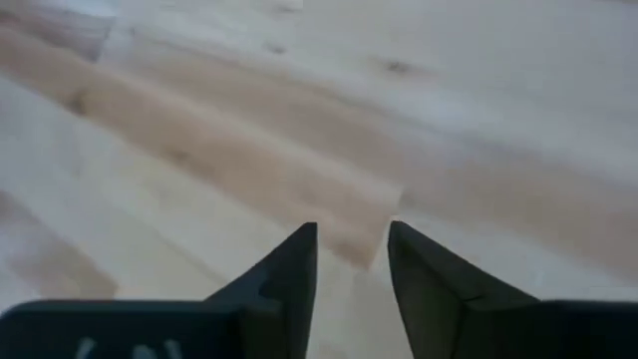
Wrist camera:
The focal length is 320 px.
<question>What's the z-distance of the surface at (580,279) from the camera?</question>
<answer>About 13.0 cm</answer>
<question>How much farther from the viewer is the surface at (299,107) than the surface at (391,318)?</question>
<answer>About 3.3 cm</answer>
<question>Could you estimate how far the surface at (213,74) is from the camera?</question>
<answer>About 21.0 cm</answer>
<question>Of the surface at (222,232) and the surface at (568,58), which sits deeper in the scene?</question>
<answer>The surface at (222,232)</answer>
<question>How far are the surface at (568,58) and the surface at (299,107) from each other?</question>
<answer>About 13.0 cm</answer>
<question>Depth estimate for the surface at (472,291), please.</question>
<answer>About 6.2 cm</answer>
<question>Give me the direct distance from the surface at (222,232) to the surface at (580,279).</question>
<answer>About 17.5 cm</answer>
